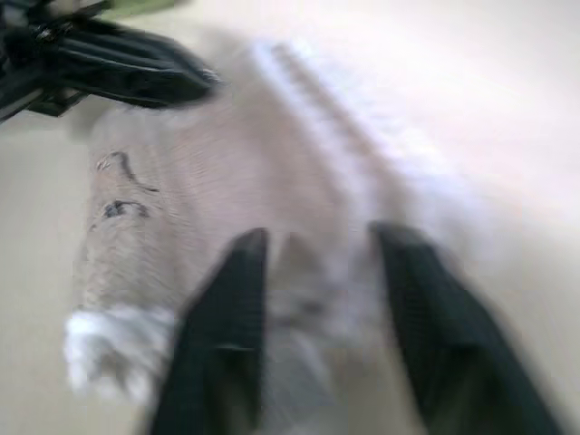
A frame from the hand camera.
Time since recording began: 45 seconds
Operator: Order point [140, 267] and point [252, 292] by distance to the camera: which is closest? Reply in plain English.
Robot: Point [252, 292] is closer.
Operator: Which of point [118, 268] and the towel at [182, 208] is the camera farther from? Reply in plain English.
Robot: I think the towel at [182, 208].
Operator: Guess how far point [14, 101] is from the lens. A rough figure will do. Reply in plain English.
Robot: Close to 15 cm.
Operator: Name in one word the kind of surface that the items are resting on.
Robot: Table
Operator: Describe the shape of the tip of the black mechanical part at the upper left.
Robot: It tapers to a narrow, blunt point.
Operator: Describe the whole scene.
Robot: A crumpled beige and white cloth with small dark markings lies on a pale, plain surface. A black gripper finger or similar mechanical part reaches in from the upper left, and two blurry dark gripper fingers rise from the bottom edge. A bit of something green shows at the top left.
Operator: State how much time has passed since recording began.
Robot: 45 seconds have passed since recording began.
